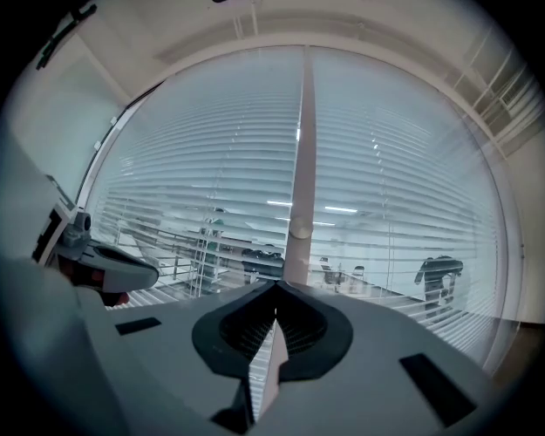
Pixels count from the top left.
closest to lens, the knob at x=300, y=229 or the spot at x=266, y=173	knob at x=300, y=229
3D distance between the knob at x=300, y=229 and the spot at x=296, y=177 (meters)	0.084
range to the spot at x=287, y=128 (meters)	0.255
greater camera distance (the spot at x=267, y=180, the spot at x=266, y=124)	spot at x=266, y=124
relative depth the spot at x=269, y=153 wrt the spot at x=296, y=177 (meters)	0.043
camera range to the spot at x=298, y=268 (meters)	0.171
